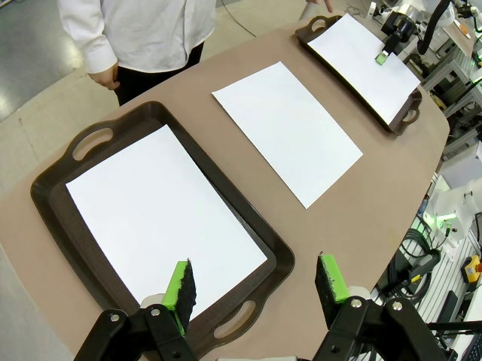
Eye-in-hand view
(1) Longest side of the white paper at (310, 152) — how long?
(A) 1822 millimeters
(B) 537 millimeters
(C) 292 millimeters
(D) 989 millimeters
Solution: C
